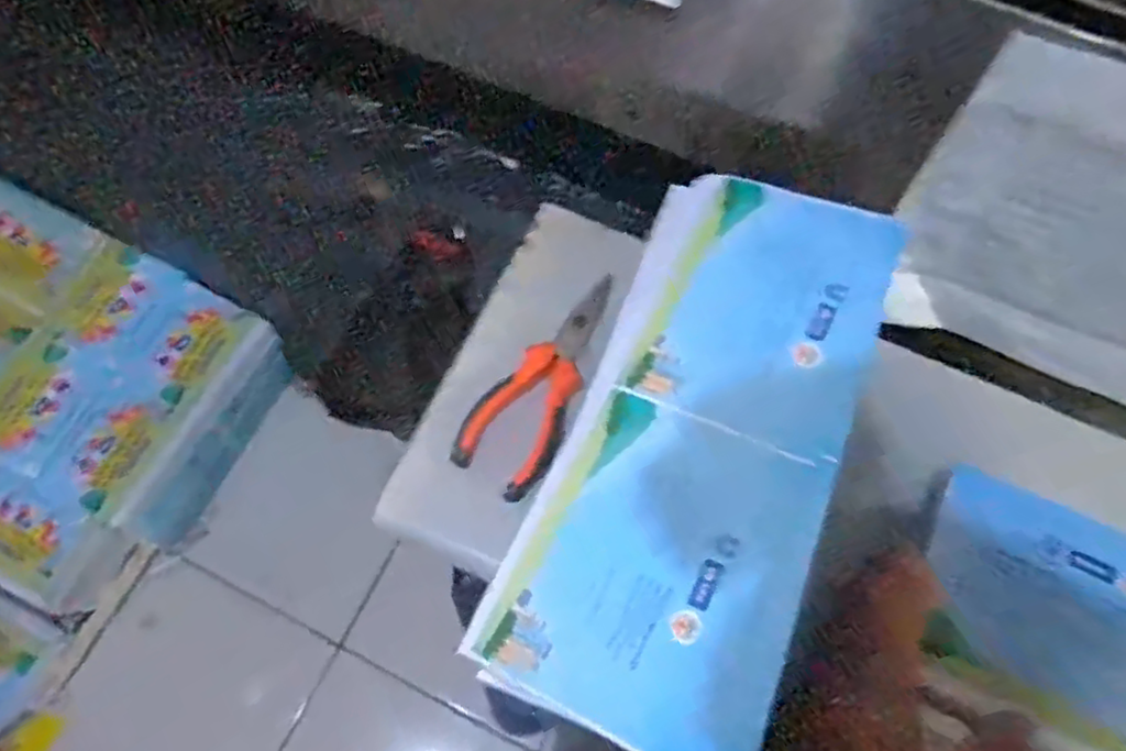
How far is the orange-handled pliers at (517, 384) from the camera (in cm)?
45.6
